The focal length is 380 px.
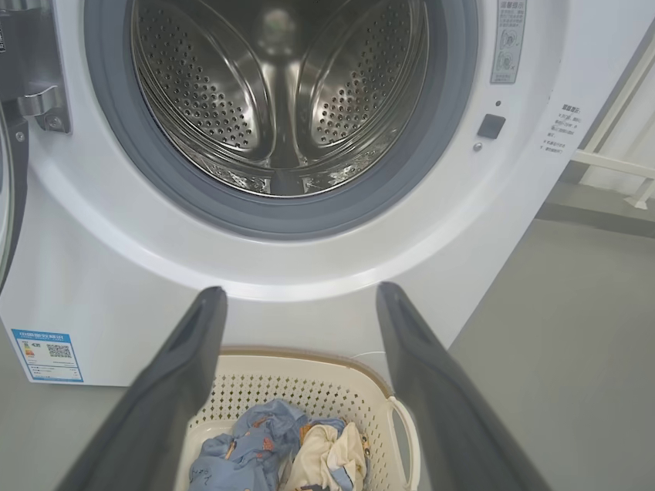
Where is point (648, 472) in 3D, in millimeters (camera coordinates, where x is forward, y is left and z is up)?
(643, -536, -380)

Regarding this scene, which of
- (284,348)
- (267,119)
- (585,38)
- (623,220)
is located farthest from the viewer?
(623,220)

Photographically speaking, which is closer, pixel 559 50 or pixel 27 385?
pixel 559 50

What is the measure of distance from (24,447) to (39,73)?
1.459 feet

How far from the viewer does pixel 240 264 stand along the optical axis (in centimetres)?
43.5

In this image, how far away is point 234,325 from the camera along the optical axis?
0.47 metres

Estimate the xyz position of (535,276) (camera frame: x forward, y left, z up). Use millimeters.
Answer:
(1055, -563, -84)

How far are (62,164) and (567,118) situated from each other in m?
0.47

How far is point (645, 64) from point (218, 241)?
1.44 metres

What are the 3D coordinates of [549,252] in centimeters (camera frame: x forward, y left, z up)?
(118.8, -68.1, -2.2)

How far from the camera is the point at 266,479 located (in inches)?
17.94

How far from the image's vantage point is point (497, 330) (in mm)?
836

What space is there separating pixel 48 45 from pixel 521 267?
43.84 inches

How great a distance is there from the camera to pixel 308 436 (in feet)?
1.50

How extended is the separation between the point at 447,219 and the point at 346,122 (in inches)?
12.42

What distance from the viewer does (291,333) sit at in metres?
0.50

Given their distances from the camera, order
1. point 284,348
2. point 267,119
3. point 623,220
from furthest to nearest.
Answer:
1. point 623,220
2. point 267,119
3. point 284,348

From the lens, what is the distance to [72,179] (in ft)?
1.11

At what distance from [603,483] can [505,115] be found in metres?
0.61

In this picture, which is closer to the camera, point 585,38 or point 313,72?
point 585,38

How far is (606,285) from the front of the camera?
1.10 meters

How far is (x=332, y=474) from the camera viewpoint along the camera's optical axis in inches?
16.93

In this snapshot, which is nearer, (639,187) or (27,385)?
(27,385)
